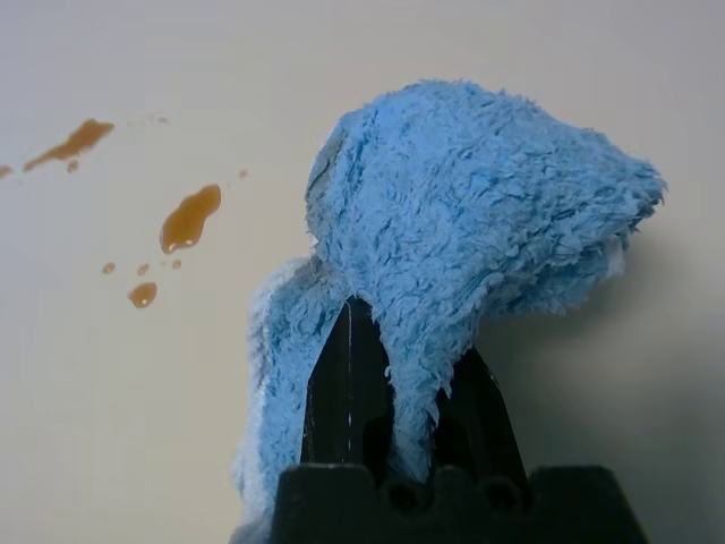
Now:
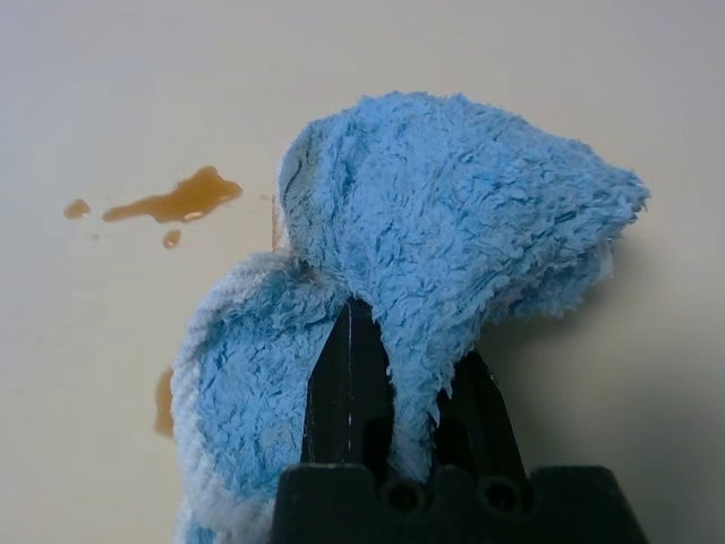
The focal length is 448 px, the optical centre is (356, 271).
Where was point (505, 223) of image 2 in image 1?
moved
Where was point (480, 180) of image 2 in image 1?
moved
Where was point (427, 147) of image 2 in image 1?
moved
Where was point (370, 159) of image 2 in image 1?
moved
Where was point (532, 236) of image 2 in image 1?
moved
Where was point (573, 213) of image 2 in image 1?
moved
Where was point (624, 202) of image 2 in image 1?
moved
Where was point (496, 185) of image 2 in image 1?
moved
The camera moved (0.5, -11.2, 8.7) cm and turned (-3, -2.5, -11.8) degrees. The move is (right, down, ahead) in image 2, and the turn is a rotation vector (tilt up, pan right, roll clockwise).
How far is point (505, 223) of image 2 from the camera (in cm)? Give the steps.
In image 1: it moved, so can't triangulate
Depth by eye ≈ 9.3 cm
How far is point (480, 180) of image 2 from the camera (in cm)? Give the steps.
In image 1: it moved, so can't triangulate
Depth by eye ≈ 9.6 cm
